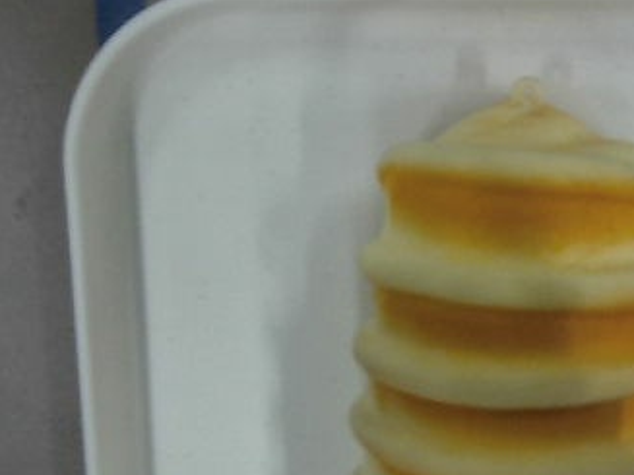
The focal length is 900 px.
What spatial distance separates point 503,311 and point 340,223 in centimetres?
4.8

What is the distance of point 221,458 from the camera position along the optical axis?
0.202 meters

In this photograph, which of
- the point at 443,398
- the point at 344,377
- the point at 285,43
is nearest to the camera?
the point at 443,398

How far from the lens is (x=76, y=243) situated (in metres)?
0.177

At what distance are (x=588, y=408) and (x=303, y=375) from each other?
66 mm

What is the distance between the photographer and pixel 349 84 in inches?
6.98

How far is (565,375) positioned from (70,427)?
112 millimetres

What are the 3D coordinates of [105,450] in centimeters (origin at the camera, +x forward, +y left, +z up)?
(19.3, 4.4, -4.4)

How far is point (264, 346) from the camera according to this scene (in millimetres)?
194

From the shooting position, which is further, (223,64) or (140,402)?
(140,402)

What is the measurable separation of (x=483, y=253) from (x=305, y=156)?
1.88 inches

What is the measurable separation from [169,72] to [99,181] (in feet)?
0.084

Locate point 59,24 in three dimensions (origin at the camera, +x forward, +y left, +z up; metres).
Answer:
(0.180, 0.051, 0.042)

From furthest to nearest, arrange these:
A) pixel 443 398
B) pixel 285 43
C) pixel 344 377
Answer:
pixel 344 377 > pixel 285 43 > pixel 443 398

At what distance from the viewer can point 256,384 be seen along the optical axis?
19.7cm

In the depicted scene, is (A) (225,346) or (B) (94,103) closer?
(B) (94,103)

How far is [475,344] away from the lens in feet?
0.497

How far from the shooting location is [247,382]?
196mm

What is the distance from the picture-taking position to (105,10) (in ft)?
0.585

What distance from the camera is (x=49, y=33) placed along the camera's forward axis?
180mm

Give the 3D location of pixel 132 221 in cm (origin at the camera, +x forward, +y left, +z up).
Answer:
(18.7, 3.8, 0.3)
